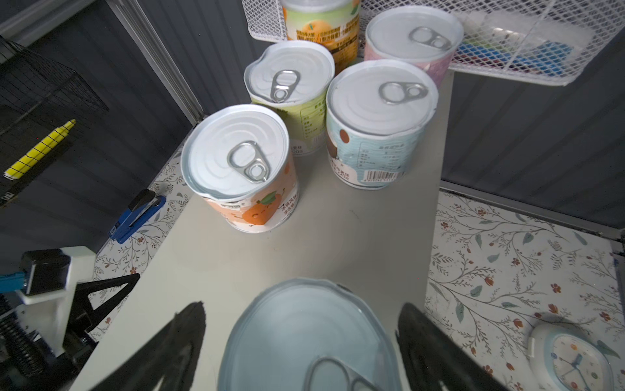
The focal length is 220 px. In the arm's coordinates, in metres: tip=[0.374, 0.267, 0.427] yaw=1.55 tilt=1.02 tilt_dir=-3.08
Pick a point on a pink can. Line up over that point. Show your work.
Pink can: pixel (415, 34)
Where the gripper would land: (300, 317)
Gap right in the picture ≈ 0.098 m
Gap up in the picture ≈ 0.191 m
Picture right, in the arm's axes = (cos(yaw), sin(yaw)) = (cos(1.55), sin(1.55)) = (0.021, 1.000)
Picture up, in the arm's axes = (-sin(yaw), cos(yaw)) = (-1.000, 0.021)
Move = gap right × picture right + gap up × picture up = 0.098 × (0.021, 1.000) + 0.191 × (-1.000, 0.021) = (-0.189, 0.102) m
Goal = tip + move = (0.374, 0.267) + (-0.189, 0.102) = (0.185, 0.369) m
Distance to move = √((-0.189)² + 0.102²) = 0.215 m
Lined up to begin with (within 0.02 m)? 0.215 ≥ 0.02, so no
